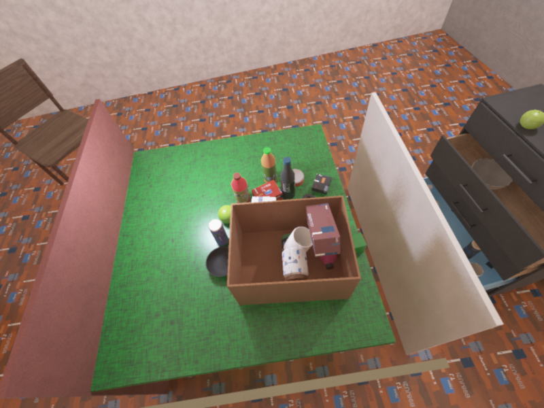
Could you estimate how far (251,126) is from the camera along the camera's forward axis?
8.380ft

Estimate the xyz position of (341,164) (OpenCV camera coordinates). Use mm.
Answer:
(547, -307, 2234)

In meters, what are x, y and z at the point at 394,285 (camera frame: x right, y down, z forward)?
(0.650, 0.432, 1.517)

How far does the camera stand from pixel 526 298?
1.607m

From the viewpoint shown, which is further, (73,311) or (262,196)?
(262,196)

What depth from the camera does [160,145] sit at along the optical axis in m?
2.506

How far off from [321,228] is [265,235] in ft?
1.120

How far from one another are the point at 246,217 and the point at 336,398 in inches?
41.68

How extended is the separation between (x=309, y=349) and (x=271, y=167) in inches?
28.25

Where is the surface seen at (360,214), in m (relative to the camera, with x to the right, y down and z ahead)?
(0.588, 0.070, 1.904)

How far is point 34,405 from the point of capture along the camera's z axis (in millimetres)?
1495

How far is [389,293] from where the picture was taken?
1601 mm

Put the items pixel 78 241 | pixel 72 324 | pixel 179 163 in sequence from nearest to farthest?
pixel 72 324 < pixel 78 241 < pixel 179 163

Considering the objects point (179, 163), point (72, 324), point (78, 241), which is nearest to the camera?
point (72, 324)

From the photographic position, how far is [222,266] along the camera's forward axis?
44.28 inches

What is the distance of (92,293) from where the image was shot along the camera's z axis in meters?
1.011

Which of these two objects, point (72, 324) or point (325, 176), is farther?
point (325, 176)

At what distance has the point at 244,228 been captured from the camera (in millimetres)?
1166

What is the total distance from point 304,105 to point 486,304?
2.201 metres

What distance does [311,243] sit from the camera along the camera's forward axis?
1.011 metres

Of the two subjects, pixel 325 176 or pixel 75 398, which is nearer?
pixel 325 176

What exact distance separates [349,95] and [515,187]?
5.423 feet

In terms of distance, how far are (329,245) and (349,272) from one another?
159 mm
